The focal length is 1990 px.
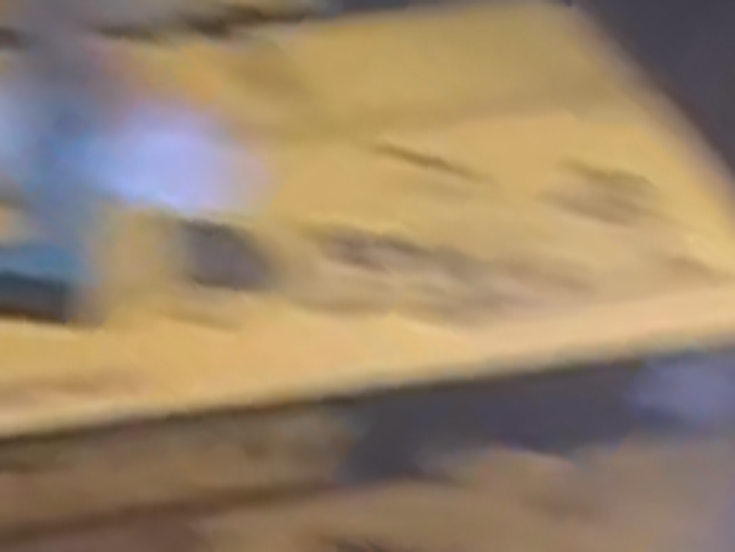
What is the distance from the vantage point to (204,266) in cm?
171.8

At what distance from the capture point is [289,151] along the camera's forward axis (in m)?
1.824

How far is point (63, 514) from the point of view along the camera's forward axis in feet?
5.333

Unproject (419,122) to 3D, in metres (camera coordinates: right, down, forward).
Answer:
(0.050, -0.147, 1.910)

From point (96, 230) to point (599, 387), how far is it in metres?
0.458

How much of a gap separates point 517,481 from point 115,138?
46.9 centimetres

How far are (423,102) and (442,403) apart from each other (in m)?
0.356

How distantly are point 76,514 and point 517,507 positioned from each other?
1.311ft

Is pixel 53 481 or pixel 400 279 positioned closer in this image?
pixel 53 481

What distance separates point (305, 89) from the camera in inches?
73.85

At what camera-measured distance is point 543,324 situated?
1742 mm

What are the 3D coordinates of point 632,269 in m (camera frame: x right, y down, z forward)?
(0.237, -0.006, 1.782)

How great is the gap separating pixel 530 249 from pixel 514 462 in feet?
0.637

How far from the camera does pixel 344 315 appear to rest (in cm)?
172.4

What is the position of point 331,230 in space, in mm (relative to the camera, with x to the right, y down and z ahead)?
(-32, -41, 1783)

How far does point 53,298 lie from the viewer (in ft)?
5.455

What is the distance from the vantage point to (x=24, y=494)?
160.4 cm

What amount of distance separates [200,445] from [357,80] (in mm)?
448

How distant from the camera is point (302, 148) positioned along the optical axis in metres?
1.836
